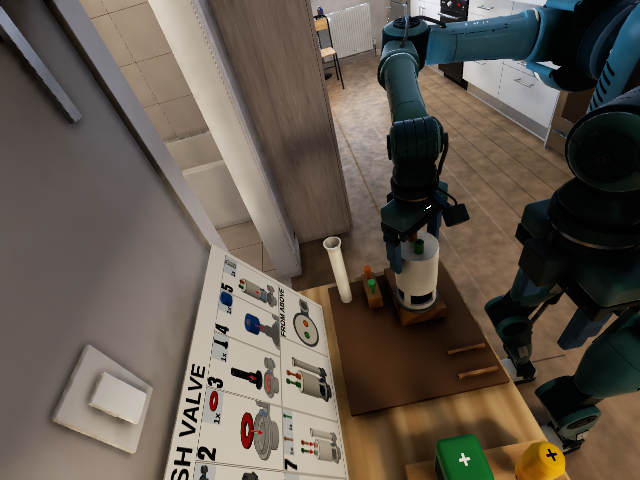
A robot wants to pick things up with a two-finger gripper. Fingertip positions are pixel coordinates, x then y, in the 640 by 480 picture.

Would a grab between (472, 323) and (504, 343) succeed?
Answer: No

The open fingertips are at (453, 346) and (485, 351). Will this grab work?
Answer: No

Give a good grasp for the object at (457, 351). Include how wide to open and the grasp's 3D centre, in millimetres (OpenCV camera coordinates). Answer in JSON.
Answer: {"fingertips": [[463, 335], [475, 362]], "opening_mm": 54, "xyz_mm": [280, 204, 583]}

